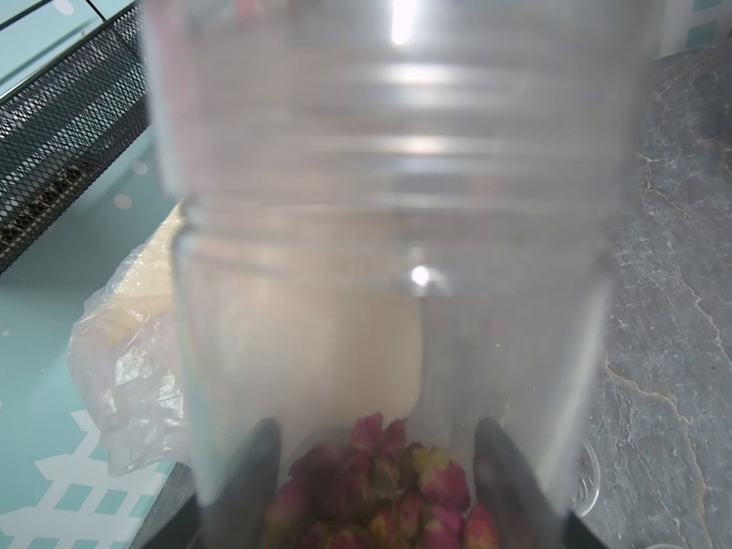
* **pixel (694,437) rearward offset from pixel (459,497):** 169 mm
* **pixel (13,246) depth (from camera):** 288 mm
* **pixel (180,477)/pixel (682,198) closer to camera:** pixel (682,198)
* **pixel (180,477) distance from pixel (592,345):** 591 mm
* **pixel (592,400) z distance from camera:** 270 mm
* **distance from camera to pixel (592,345):** 289 mm
